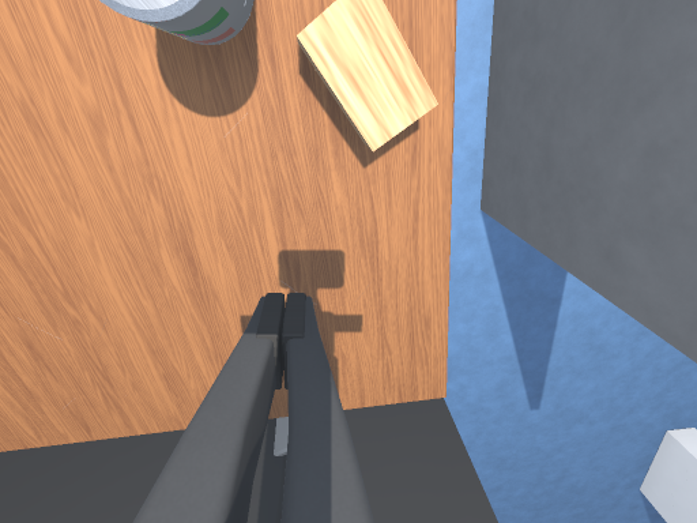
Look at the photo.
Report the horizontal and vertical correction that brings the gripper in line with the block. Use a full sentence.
To center the block on the tool axis, the gripper moves 1.8 inches to the right and 3.5 inches up.

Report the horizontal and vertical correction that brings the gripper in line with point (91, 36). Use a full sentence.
To center point (91, 36) on the tool axis, the gripper moves 6.3 inches to the left and 4.4 inches up.

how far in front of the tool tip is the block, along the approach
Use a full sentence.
Looking down the gripper's axis, the fingertips are behind the block by 6.2 inches.

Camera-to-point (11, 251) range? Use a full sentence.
Point (11, 251) is at a depth of 12.8 inches.

